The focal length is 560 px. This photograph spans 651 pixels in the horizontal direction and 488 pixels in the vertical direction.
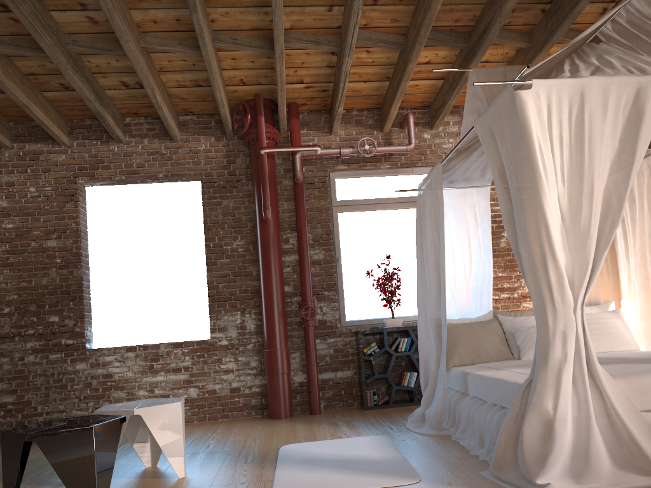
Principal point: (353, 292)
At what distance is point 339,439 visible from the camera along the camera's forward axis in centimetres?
445

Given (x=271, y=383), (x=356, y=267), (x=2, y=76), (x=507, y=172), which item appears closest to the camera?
(x=507, y=172)

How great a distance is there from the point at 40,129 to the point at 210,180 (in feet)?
6.17

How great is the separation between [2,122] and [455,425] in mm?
5483

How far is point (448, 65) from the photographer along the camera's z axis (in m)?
5.62

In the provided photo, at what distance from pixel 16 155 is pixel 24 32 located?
1.88 meters

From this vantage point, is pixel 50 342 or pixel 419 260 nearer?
pixel 419 260

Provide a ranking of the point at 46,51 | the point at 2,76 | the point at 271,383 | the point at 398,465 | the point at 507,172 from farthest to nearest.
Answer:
the point at 271,383, the point at 2,76, the point at 46,51, the point at 398,465, the point at 507,172

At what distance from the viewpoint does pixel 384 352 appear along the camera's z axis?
628 centimetres

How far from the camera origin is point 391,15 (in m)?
4.70

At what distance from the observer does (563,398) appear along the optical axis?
2.77m

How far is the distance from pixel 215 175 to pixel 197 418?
2656 mm

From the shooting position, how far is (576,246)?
2.92 metres

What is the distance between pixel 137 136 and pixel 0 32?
178cm

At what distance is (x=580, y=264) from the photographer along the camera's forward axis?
2.90 m

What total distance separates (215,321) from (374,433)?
239 centimetres

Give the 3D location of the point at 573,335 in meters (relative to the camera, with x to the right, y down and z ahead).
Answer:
(1.11, 0.22, 2.83)

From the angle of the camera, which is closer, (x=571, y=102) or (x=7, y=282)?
(x=571, y=102)

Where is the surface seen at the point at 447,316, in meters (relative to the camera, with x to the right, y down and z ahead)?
(0.85, 0.22, 5.07)

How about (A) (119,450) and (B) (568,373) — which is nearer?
(B) (568,373)

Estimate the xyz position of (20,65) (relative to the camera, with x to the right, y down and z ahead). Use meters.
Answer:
(-2.95, -2.01, 4.95)

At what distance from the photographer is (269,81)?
18.5ft

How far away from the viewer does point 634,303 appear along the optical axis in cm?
508
